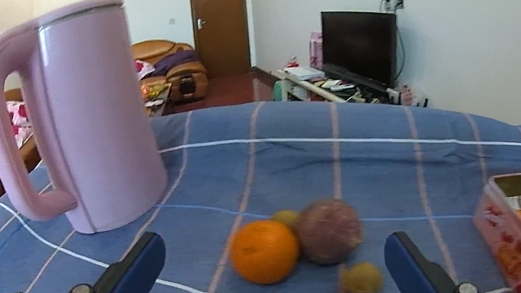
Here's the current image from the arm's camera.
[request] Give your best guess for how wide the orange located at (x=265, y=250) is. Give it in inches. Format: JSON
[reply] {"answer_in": 1.8}
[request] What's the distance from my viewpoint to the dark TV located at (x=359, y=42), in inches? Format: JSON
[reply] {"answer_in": 61.3}
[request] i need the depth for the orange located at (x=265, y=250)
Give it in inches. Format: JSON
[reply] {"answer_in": 6.4}
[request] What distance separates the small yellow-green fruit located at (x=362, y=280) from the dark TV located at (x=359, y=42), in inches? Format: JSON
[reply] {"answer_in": 67.3}
